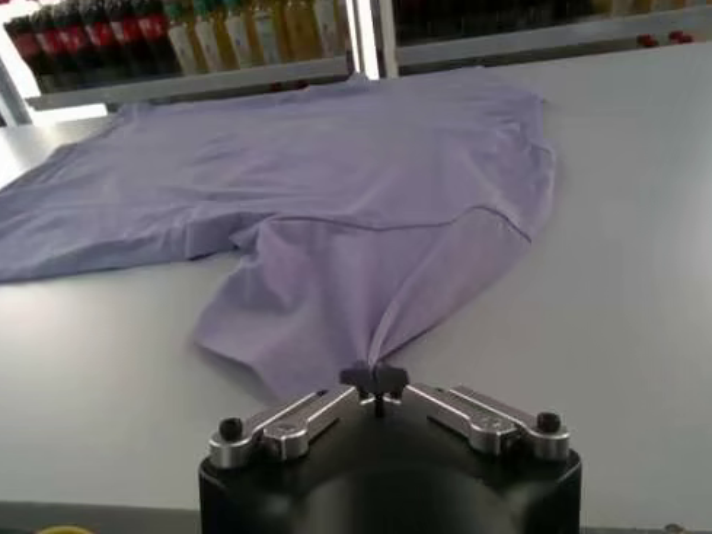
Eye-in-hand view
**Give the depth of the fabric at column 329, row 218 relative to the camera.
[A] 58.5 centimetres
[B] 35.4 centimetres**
B

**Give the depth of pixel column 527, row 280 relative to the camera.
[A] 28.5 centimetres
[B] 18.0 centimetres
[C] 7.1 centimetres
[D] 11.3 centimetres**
A

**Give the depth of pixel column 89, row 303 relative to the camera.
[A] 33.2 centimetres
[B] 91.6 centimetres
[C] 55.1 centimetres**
A

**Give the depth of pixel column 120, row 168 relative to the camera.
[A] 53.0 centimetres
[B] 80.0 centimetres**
A

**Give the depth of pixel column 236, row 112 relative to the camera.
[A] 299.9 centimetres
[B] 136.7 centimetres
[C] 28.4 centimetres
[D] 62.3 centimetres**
D

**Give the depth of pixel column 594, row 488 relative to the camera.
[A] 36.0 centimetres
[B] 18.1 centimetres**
B

